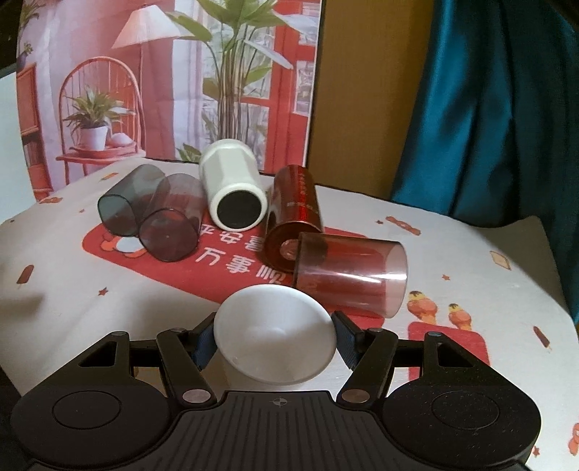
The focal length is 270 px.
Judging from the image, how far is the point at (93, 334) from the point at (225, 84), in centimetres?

Measured point to point, the point at (93, 334) and the point at (225, 84) are 64.0 centimeters apart.

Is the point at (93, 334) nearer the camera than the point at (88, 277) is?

yes

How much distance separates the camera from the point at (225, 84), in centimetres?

The camera sees the point at (225, 84) at a depth of 58.4 centimeters.

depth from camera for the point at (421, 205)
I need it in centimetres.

The point at (421, 205) sits 45.4 centimeters from the camera.

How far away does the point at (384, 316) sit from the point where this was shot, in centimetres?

The image puts the point at (384, 316) at a depth of 21.2 centimeters.

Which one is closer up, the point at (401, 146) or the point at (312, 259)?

Of the point at (401, 146) and the point at (312, 259), the camera is closer to the point at (312, 259).

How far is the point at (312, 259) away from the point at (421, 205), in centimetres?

The distance of the point at (312, 259) from the point at (421, 205) is about 36.0 centimeters.

